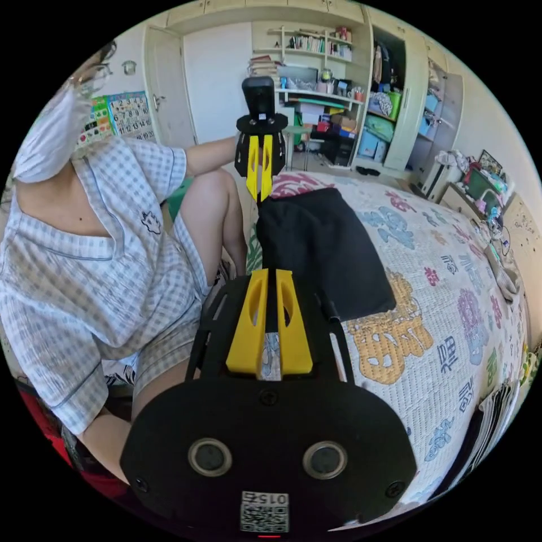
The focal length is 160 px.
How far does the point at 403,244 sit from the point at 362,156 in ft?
6.96

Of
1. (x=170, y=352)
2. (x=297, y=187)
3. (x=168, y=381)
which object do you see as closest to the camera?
(x=168, y=381)

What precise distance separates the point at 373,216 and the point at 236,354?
0.42m

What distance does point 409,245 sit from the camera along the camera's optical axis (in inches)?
10.87

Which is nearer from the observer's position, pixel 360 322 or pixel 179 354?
pixel 360 322

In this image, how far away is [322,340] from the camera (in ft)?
0.22

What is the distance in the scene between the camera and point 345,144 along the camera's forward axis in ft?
4.33

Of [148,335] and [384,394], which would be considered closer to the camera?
[384,394]

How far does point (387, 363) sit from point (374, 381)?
3.3 cm

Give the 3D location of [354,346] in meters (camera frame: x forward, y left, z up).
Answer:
(0.180, -0.111, -0.095)

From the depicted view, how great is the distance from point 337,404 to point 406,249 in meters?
0.37

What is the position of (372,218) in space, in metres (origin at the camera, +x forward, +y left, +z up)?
(0.324, -0.249, 0.135)

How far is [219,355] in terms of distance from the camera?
62 mm

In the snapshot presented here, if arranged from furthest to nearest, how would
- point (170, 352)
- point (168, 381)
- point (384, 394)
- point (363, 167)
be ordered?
point (363, 167) > point (170, 352) > point (168, 381) > point (384, 394)

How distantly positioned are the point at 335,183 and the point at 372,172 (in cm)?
190.9

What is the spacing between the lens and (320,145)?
1.72 metres

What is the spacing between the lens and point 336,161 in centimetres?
150.9

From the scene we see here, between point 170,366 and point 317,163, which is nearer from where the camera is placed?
point 170,366

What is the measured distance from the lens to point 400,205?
1.220 feet

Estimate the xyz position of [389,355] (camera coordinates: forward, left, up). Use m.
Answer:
(0.168, -0.167, -0.115)

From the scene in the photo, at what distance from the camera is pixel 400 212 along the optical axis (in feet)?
1.15

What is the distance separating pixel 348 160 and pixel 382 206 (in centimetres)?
172.4

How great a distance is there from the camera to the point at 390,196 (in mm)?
397
